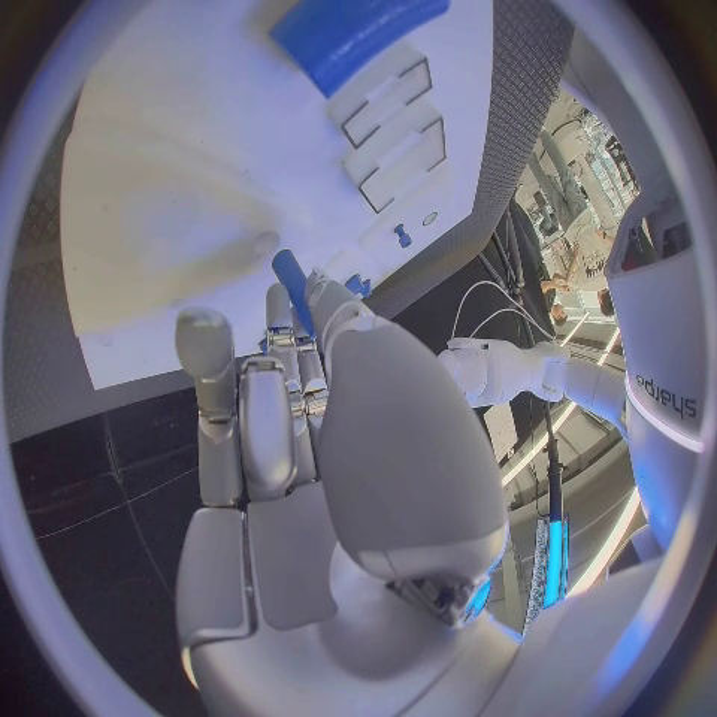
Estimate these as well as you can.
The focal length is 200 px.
### Which is further off, the spot at pixel column 256, row 226 or the spot at pixel column 498, row 178?
the spot at pixel column 498, row 178

### Find the distance between the spot at pixel column 480, row 174 and the camera. Answer in meters. Round it.
0.18 m

### Which one is farther, camera-wise: the spot at pixel column 211, row 238 or the spot at pixel column 496, row 441?
the spot at pixel column 496, row 441

### Not the pixel distance, the real one: how far is the spot at pixel column 480, row 174 from the spot at pixel column 496, row 441 in meters? Round it.
1.22 m

### Checking: how far is the spot at pixel column 487, row 350 from my camera right now in meters? Round it.
0.32 m

### If I drew a straight line from the spot at pixel column 498, row 178 to the spot at pixel column 211, row 238, how long would it be in meters? Round it.
0.35 m

